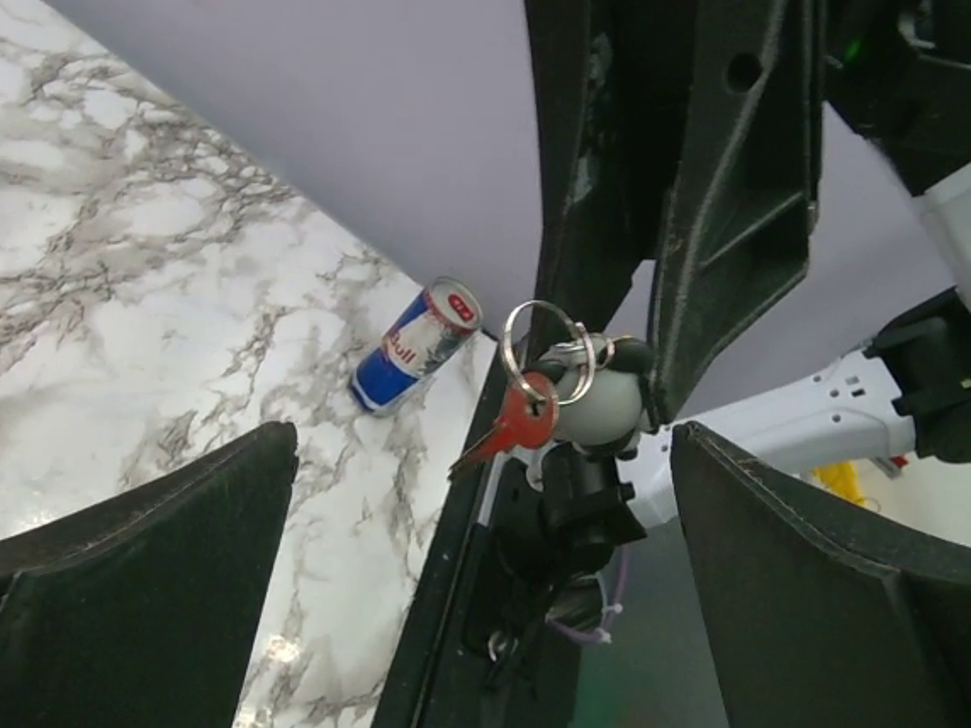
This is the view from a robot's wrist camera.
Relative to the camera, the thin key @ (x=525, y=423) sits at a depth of 14 cm.
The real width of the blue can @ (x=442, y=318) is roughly 5 cm.
